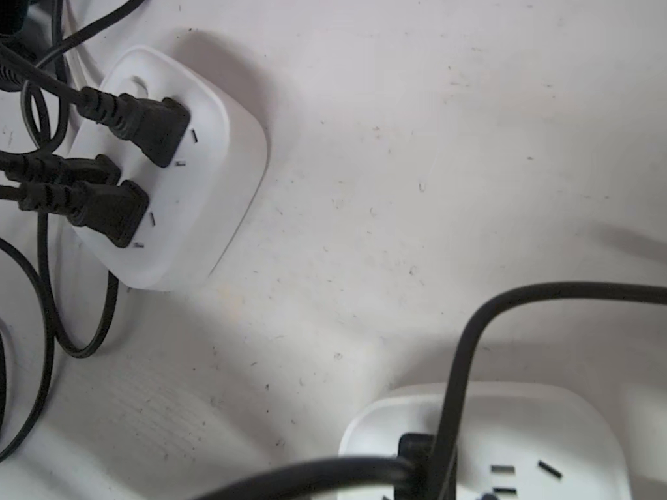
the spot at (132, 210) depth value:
22 centimeters
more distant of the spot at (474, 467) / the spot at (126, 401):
the spot at (126, 401)
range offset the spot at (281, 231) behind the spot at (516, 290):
6 centimeters
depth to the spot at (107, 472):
26 centimeters
